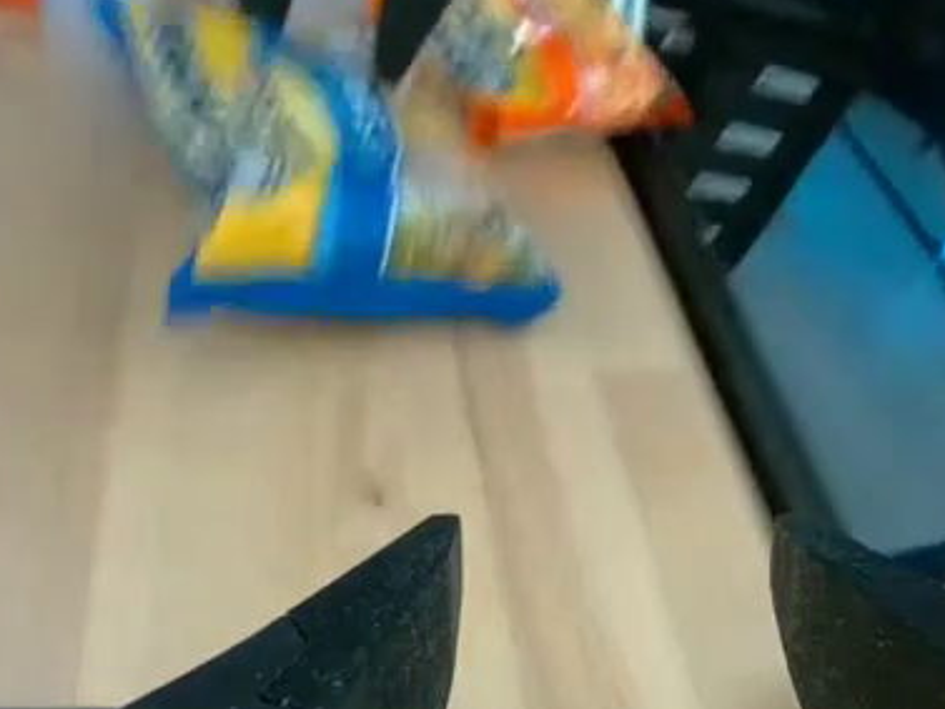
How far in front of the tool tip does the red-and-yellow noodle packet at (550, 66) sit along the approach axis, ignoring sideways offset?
27.9 centimeters
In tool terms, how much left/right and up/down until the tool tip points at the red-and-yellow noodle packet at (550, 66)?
0.6 centimeters left, then 7.3 centimeters up
